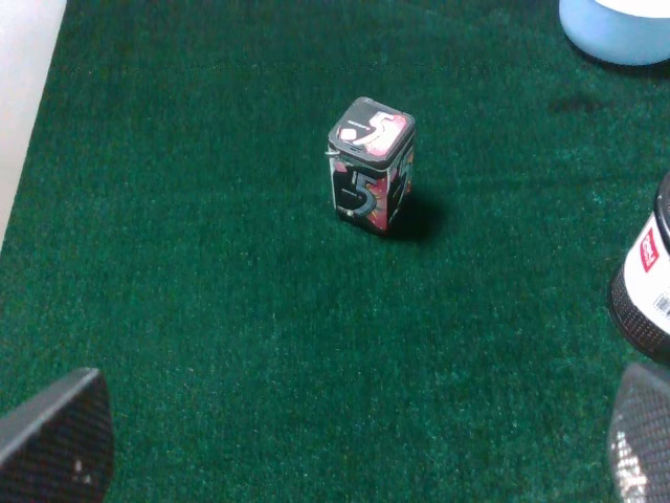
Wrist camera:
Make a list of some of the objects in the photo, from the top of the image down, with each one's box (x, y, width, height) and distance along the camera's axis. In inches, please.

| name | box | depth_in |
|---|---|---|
| light blue bowl | [559, 0, 111, 66] | 18.9 |
| black gum box | [327, 96, 88, 139] | 14.7 |

